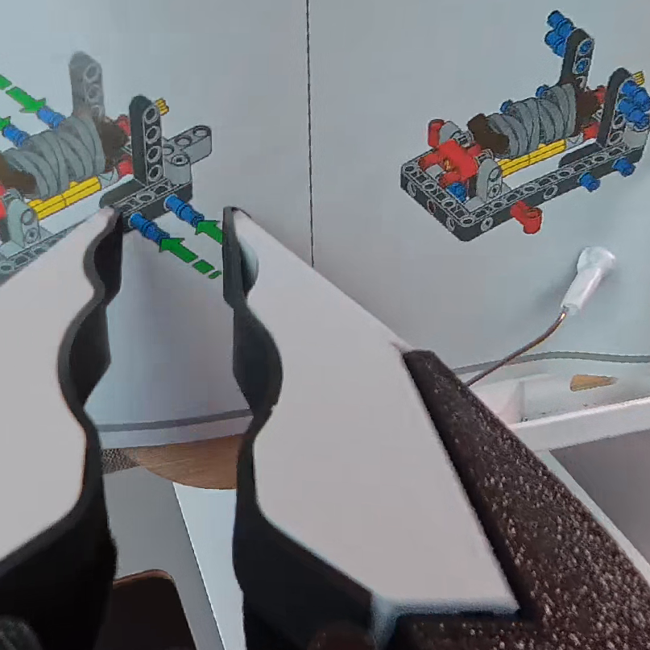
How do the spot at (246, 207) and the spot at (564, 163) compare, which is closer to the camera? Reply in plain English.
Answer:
Of the spot at (246, 207) and the spot at (564, 163), nearest the camera position is the spot at (246, 207).
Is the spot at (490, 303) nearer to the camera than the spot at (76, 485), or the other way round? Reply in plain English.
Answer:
In the depth comparison of the spot at (76, 485) and the spot at (490, 303), the closer one is the spot at (76, 485).
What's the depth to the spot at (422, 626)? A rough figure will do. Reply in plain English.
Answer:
Along the camera's viewing axis, the spot at (422, 626) is 7 cm out.
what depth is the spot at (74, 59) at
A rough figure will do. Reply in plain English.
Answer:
The distance between the lens and the spot at (74, 59) is 14 cm.
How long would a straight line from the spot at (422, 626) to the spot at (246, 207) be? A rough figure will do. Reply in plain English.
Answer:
The straight-line distance between the spot at (422, 626) and the spot at (246, 207) is 12 cm.
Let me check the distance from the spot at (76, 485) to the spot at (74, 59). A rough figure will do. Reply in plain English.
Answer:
A straight line from the spot at (76, 485) to the spot at (74, 59) would be 11 cm long.
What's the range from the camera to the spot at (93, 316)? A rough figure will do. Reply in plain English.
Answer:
From the look of it, the spot at (93, 316) is 10 cm from the camera.
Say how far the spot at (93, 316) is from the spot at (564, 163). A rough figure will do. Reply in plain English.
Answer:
From the spot at (93, 316) to the spot at (564, 163) it is 15 cm.
